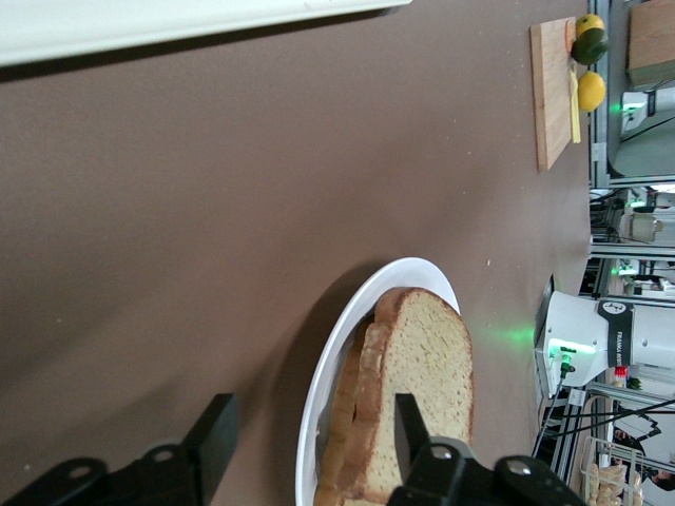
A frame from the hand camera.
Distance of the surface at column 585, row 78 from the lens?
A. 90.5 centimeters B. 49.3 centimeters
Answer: A
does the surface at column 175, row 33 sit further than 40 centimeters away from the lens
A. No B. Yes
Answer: A
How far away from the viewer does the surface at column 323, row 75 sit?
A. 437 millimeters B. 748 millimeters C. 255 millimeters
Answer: C
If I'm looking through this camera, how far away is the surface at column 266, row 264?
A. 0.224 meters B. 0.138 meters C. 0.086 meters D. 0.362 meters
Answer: A
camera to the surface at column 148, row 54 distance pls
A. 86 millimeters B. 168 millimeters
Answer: B
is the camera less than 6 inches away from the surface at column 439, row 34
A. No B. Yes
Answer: A
